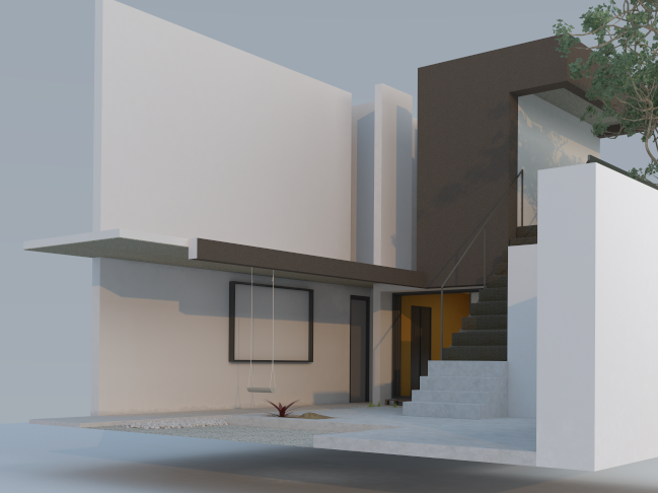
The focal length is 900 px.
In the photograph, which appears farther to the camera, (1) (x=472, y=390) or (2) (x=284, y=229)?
(2) (x=284, y=229)

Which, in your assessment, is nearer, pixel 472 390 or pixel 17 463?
pixel 472 390

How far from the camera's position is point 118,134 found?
12.9 meters

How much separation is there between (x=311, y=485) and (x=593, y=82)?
6.67 metres

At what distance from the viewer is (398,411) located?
12688mm

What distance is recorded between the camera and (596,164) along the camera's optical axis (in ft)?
22.7

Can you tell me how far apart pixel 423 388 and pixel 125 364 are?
4.22 metres

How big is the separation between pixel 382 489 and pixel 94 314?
194 inches

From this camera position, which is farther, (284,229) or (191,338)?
(284,229)

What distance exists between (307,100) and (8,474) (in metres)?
8.24

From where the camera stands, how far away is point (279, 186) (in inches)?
609

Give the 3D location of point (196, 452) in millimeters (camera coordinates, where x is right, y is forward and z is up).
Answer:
(-2111, 13994, -3262)

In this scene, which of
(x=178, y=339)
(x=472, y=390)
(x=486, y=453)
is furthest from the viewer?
(x=178, y=339)

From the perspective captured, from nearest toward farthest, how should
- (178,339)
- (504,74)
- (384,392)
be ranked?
1. (178,339)
2. (504,74)
3. (384,392)

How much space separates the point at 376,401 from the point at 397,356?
952 mm

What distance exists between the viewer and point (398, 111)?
1694 cm

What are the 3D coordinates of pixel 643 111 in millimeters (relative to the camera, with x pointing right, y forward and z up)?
(4130, 11924, 1768)

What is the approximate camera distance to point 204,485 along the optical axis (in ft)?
33.8

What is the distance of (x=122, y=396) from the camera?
12557 mm

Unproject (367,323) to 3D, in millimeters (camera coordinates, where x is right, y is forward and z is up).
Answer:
(741, 17140, -1467)

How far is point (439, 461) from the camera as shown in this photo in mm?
12972

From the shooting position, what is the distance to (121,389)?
1256 cm

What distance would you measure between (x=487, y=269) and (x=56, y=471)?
23.7 feet
